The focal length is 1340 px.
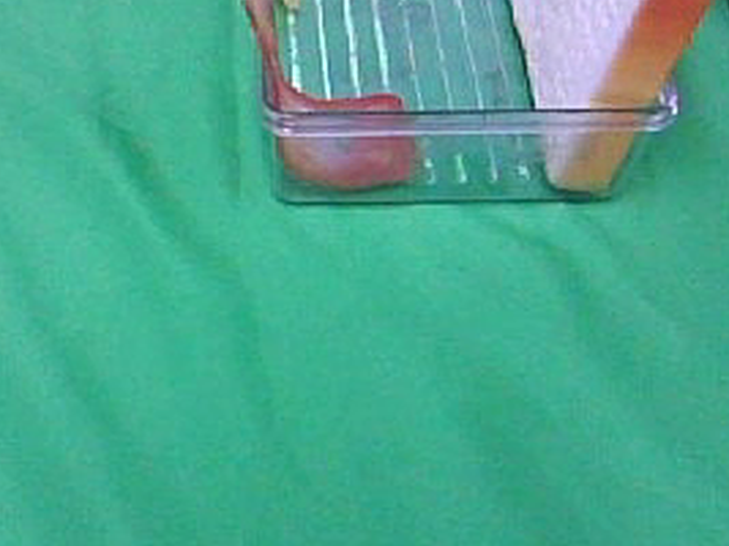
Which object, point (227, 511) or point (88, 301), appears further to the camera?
point (88, 301)

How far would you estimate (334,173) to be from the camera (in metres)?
0.448

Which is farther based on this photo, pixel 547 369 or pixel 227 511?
pixel 547 369

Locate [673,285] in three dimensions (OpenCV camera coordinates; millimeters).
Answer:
(100, 3, 453)

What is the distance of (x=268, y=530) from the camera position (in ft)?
1.265

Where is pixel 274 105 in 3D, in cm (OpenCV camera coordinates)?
(-2.9, -5.5, 43.7)

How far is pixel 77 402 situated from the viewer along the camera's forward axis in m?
0.403

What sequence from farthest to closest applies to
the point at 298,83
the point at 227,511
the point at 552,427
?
the point at 298,83
the point at 552,427
the point at 227,511

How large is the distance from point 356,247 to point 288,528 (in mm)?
104

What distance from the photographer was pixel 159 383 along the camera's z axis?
0.410 m

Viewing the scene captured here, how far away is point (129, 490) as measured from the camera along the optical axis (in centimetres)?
38.9

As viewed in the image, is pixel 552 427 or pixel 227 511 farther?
pixel 552 427

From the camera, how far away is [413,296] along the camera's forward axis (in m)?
0.439

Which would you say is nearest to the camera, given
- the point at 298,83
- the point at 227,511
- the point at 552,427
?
the point at 227,511

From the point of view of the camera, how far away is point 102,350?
0.414 m

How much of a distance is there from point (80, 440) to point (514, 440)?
12.9 cm

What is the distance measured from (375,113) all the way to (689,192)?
11.9 cm

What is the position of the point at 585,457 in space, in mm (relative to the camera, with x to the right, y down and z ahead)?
(64, 54, 411)

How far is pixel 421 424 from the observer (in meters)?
0.412

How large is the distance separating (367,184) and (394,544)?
0.410ft

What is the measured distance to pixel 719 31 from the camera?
1.731 ft

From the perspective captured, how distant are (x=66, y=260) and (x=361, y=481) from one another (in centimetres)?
12.0

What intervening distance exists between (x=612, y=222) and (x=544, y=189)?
25mm
